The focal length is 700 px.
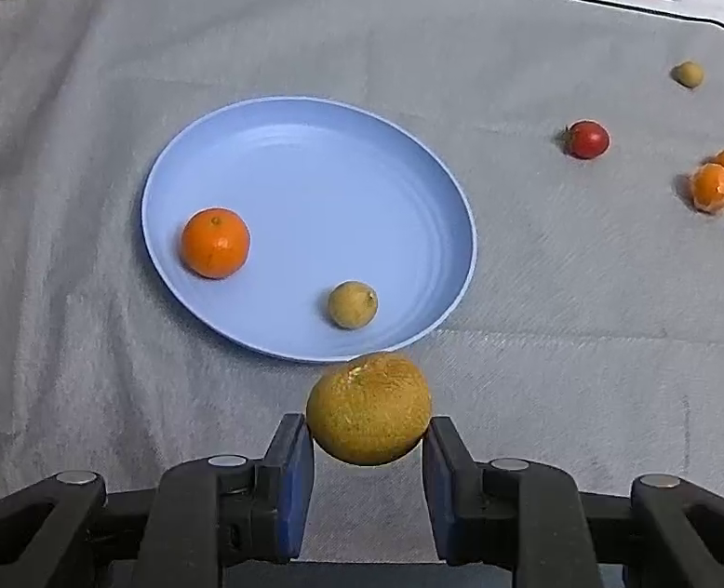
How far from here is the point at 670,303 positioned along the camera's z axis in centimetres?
44.8

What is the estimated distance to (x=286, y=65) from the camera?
0.504m

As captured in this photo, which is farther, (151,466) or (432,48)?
(432,48)

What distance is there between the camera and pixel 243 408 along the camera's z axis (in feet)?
1.139

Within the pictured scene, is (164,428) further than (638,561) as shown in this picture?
Yes

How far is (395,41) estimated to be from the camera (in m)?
0.545

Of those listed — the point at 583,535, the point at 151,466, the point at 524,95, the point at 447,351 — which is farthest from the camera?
the point at 524,95

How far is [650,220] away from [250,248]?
29.9 centimetres

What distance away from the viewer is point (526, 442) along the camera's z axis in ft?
1.222

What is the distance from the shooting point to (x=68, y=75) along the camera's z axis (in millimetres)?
429

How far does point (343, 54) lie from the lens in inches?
20.65

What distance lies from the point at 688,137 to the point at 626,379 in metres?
0.275

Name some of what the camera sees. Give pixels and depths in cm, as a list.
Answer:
- small greenish fruit [688, 74]: 59.4 cm
- blue plate [297, 163]: 43.9 cm
- orange mandarin [214, 243]: 36.6 cm
- small yellow-green fruit [353, 303]: 37.1 cm
- red tomato [587, 138]: 50.2 cm

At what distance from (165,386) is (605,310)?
0.909 ft

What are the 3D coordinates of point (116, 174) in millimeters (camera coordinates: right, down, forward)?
(-153, -73, 409)

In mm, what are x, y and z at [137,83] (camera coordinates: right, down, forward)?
(-161, -149, 460)

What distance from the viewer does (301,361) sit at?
0.356 metres

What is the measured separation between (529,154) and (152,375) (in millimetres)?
319
